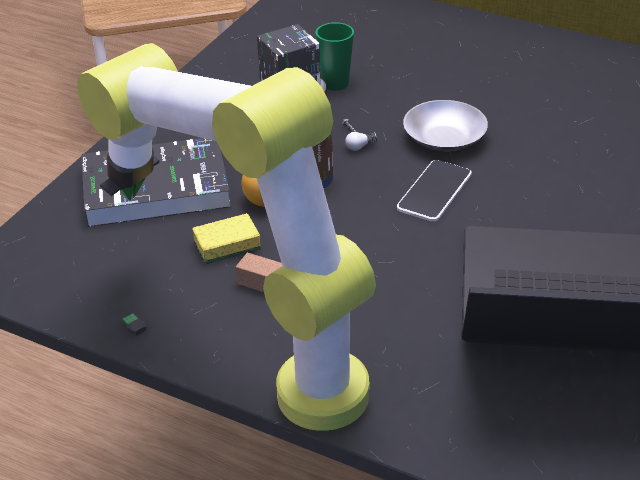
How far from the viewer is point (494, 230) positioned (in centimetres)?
167.6

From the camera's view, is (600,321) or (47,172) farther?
(47,172)

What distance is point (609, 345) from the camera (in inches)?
58.02

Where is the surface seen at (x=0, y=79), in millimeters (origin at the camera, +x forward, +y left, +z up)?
(3636, 1042, 523)

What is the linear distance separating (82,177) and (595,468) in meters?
0.94

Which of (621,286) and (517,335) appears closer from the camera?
(517,335)

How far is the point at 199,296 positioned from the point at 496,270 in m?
0.43

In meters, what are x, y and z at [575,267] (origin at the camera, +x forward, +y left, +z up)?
(1.607, -0.368, -0.040)

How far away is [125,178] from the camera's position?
4.931ft

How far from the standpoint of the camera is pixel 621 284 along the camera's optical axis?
5.175ft

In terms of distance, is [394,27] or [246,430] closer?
[394,27]

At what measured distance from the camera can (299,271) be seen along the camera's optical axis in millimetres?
1275

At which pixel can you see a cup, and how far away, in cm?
(335, 54), 195.1 cm

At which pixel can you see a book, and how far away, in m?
(165, 190), 1.737 m

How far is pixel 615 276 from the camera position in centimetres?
159.1

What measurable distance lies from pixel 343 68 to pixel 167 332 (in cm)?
66.3

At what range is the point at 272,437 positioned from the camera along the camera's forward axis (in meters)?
2.46

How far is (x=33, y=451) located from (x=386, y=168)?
3.684 feet

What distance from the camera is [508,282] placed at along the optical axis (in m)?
1.58
